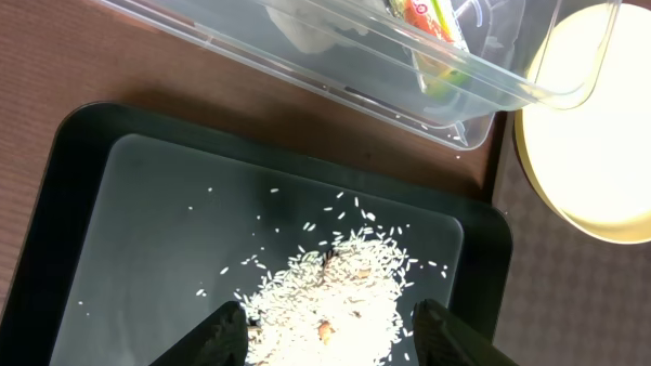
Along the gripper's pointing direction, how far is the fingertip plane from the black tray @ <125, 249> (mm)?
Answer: 108 mm
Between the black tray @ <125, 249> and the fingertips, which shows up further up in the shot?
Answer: the black tray @ <125, 249>
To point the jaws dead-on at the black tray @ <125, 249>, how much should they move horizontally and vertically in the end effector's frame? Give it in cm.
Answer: 12.4 cm to the left, 5.4 cm down
